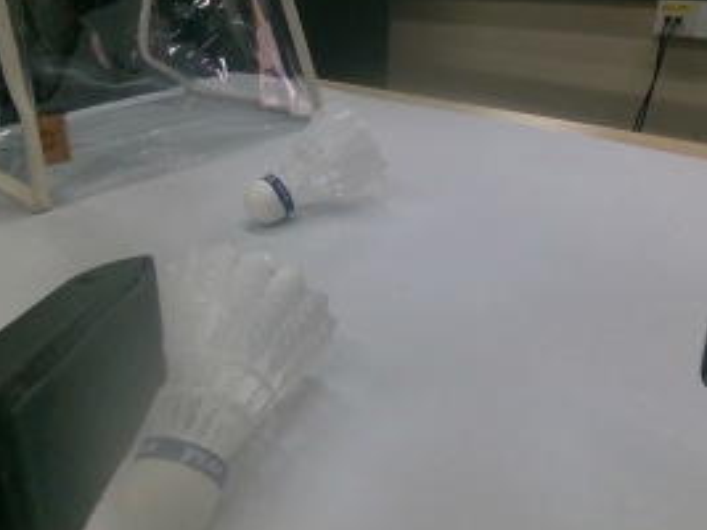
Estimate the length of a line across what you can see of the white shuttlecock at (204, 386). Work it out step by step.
Real size ~ 8.2 cm
Edge pixels: (120, 511), (285, 268)
Size in pixels = sqrt((285 - 120)**2 + (511 - 268)**2) = 294 px
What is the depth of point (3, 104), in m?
0.364
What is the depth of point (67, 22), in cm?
35.9
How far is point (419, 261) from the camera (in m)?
0.291
